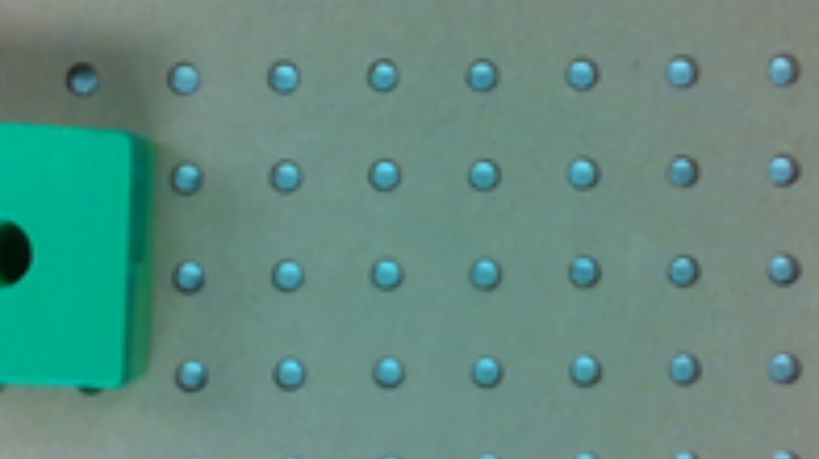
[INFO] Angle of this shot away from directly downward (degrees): 0
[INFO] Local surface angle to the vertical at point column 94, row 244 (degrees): 89
